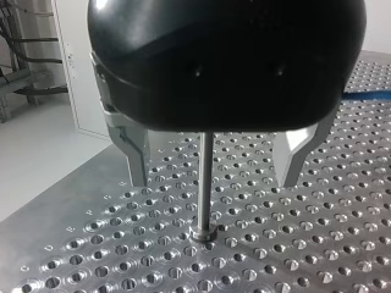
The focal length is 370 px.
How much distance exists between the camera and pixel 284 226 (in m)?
0.26

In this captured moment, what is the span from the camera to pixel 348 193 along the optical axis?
0.30 meters

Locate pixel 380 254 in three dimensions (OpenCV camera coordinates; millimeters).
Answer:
(119, 70, 243)

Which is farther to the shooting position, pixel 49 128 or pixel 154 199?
pixel 49 128

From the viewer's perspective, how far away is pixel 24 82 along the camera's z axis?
1.93 m

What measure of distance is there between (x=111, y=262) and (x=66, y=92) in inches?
75.04

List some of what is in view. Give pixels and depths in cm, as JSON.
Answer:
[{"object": "slim steel post", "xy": [205, 202], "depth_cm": 23.9}]

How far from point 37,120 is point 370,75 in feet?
5.76

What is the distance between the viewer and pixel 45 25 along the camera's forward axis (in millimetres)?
1880

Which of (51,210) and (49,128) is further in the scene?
(49,128)

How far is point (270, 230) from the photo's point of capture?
260 millimetres

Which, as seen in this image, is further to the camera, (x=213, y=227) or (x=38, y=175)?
(x=38, y=175)

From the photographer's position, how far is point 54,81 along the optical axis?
80.25 inches

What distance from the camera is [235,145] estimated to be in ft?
1.18

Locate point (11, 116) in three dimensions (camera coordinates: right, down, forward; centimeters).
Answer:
(-97.4, -15.9, 195.1)

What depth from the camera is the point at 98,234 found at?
0.25 metres

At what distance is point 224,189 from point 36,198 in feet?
0.48

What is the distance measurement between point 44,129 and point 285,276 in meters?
1.81
